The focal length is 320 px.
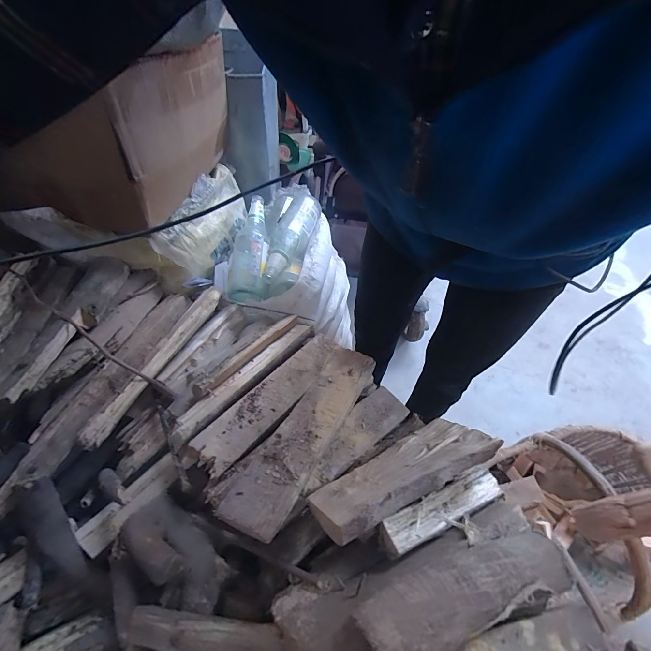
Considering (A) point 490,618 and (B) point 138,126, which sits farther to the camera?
(B) point 138,126

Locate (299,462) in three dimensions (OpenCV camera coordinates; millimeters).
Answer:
(-31, 163, 376)

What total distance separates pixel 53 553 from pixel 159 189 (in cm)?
49.9

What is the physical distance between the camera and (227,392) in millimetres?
475

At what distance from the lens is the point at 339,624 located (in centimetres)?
29.0

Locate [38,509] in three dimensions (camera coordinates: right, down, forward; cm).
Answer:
(-31.9, 20.5, 35.3)

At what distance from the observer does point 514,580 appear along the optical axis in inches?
12.52

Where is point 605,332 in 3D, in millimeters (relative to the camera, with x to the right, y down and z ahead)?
(1152, 27, 1304)

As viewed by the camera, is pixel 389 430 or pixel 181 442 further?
pixel 389 430

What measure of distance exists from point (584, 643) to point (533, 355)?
3.665ft

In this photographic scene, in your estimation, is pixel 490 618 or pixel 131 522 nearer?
pixel 490 618

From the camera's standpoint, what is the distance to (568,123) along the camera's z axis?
0.461ft

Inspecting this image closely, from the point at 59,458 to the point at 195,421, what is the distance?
0.530ft

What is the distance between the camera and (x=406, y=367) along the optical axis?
47.97 inches

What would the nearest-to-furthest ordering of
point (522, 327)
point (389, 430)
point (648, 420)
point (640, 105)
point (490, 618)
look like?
point (640, 105), point (490, 618), point (389, 430), point (522, 327), point (648, 420)

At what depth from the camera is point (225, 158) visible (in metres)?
0.753

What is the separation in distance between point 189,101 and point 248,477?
56.3 centimetres

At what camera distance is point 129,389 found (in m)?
0.451

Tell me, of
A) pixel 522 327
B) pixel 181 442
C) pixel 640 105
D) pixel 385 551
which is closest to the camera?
pixel 640 105

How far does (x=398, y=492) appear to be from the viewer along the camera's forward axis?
351mm

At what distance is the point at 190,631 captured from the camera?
1.071 feet

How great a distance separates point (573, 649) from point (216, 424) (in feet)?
1.459

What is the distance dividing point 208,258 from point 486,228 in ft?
1.814
